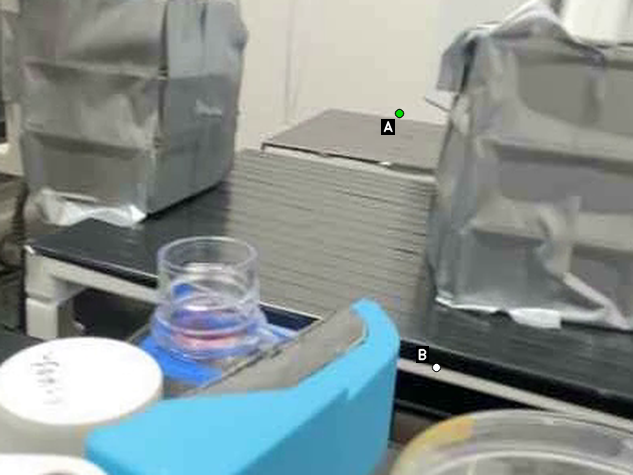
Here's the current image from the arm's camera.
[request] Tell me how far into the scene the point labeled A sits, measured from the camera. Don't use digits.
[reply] one hundred twelve centimetres
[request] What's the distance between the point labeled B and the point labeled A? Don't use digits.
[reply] ninety centimetres
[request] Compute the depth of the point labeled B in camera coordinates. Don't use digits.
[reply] twenty-six centimetres
